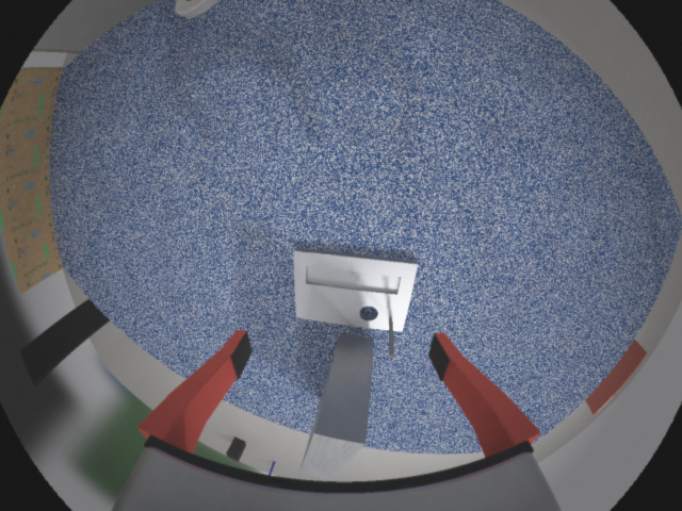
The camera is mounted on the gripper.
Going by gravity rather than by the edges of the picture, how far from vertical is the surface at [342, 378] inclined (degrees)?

0

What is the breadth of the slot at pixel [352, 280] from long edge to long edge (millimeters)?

22

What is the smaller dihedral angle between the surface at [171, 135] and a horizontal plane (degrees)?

0

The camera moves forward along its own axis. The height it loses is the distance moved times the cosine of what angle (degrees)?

23

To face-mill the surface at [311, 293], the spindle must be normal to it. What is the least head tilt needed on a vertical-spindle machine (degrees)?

0

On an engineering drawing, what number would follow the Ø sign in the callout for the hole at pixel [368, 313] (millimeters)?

21

